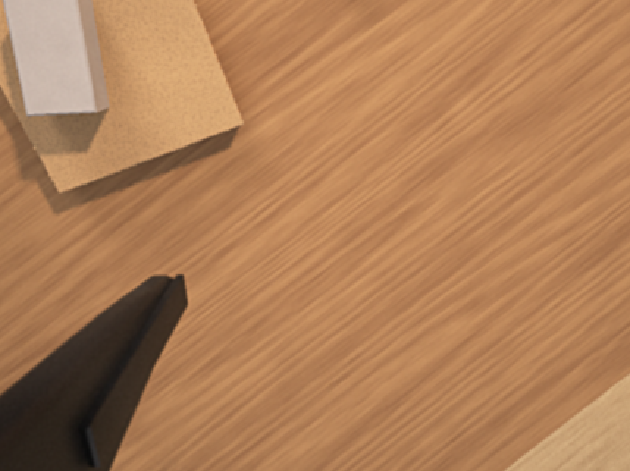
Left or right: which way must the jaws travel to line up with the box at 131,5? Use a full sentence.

The lateral correction needed for the box at 131,5 is to the left.

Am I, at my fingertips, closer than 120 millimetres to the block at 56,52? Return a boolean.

False

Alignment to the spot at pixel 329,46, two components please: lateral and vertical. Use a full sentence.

Pointing the fingers straight at the spot at pixel 329,46 calls for a shift of 29 millimetres to the left and 15 millimetres up.

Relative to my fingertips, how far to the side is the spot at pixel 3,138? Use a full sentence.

The lateral offset of the spot at pixel 3,138 from the gripper fingertips is 234 millimetres to the left.

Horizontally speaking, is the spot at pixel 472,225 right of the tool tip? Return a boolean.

True

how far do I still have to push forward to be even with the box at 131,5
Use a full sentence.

Counting only the direction the gripper points, the box at 131,5 is ahead of the jaw tips by 250 millimetres.

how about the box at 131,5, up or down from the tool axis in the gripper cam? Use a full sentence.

In the camera picture, the jaws need to travel toward the box at 131,5 by going up.

